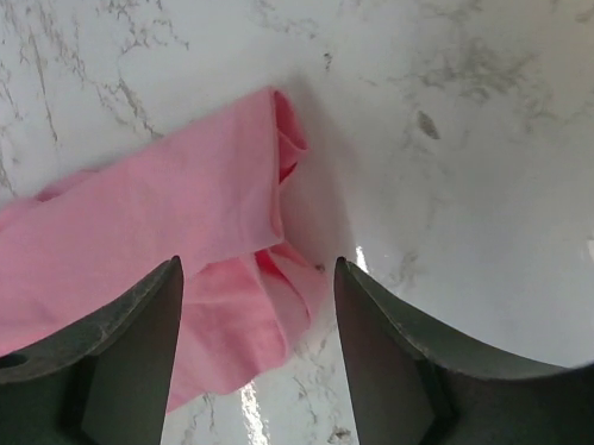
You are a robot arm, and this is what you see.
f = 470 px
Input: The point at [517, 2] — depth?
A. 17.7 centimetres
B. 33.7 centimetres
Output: A
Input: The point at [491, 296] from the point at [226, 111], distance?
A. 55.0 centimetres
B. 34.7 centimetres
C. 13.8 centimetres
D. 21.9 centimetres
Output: C
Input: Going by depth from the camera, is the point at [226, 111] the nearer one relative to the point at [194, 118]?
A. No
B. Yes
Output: B
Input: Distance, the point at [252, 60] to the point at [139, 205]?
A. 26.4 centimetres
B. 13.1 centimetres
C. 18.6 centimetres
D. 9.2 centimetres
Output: D
